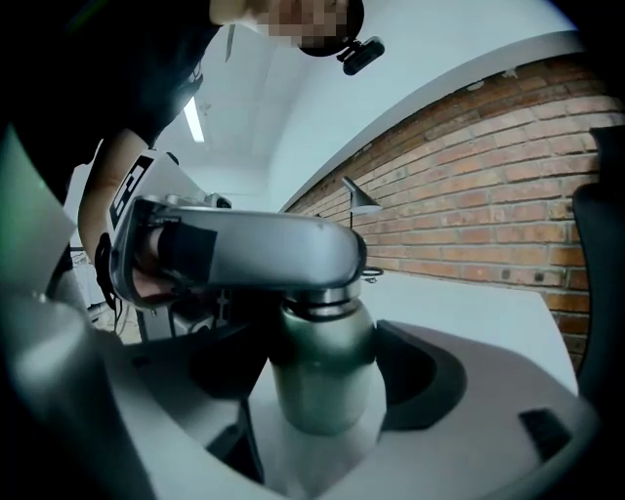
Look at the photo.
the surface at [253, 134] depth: 262.6 centimetres
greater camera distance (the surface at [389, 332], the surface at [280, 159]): The surface at [280, 159]
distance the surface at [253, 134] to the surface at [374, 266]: 362.2 centimetres
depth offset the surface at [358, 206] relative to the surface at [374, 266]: -13.4 centimetres
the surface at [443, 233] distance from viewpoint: 43.2 centimetres
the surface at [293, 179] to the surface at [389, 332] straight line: 169.9 centimetres
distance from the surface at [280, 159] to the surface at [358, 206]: 214.1 centimetres
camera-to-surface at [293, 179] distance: 153.6 centimetres
